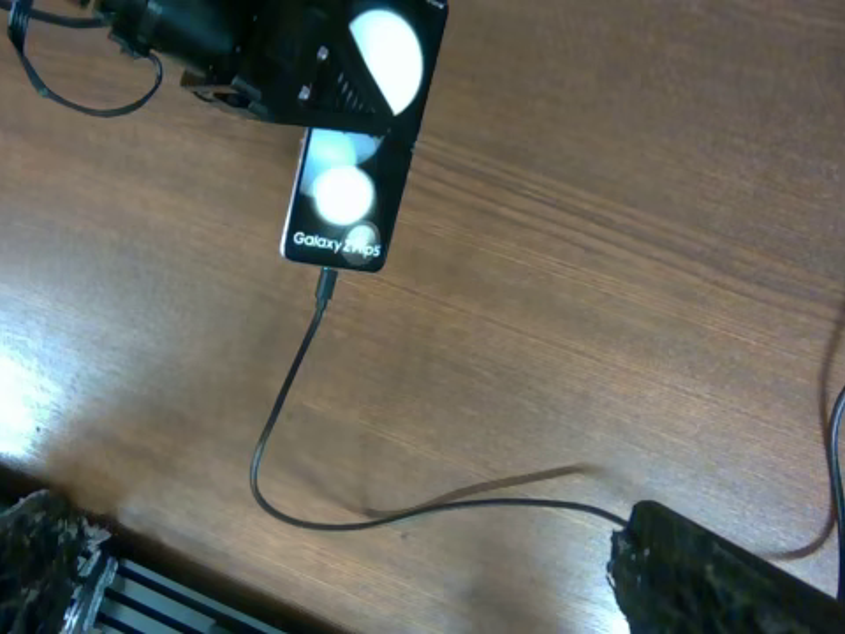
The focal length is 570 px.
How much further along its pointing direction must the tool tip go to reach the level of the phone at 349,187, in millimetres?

257

